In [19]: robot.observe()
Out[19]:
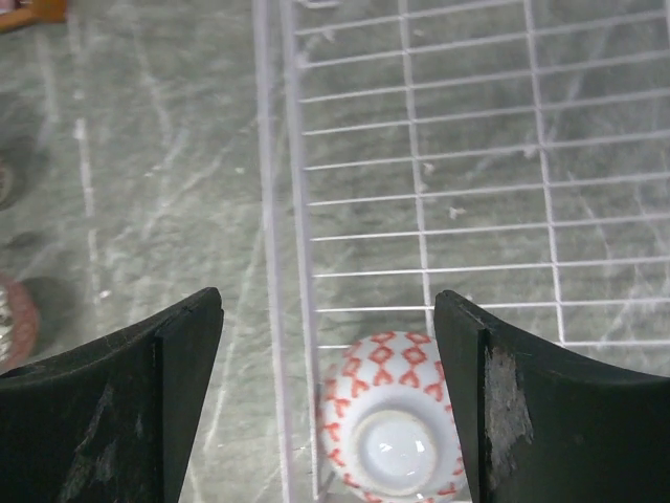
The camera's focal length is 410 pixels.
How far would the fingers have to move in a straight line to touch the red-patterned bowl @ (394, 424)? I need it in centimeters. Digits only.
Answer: 12.4
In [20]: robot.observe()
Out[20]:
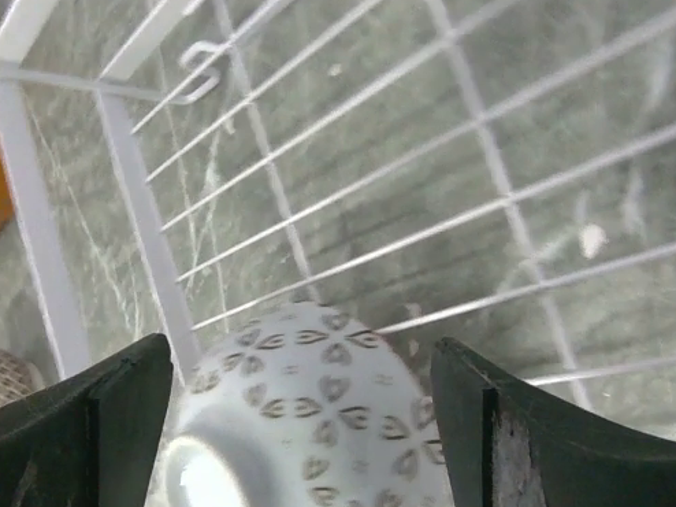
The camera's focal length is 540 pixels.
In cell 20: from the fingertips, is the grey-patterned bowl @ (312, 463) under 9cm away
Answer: yes
